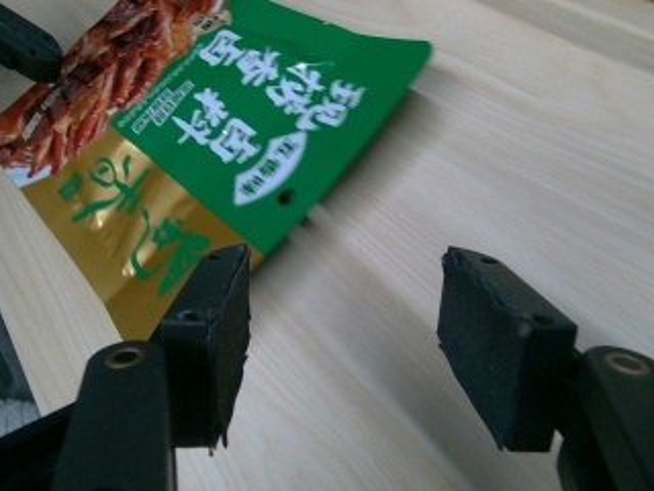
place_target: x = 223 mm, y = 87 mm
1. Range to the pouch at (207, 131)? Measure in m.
Around 0.204 metres.
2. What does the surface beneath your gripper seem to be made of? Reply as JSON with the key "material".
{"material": "wood"}
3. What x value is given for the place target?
223 mm
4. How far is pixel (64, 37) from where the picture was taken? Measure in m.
0.298 metres.
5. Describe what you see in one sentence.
Two black gripper jaws are open above a pale wood-grain surface, with a green and gold food packet printed with Chinese characters and a picture of food lying at the upper left.
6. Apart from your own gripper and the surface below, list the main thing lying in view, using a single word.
Packet
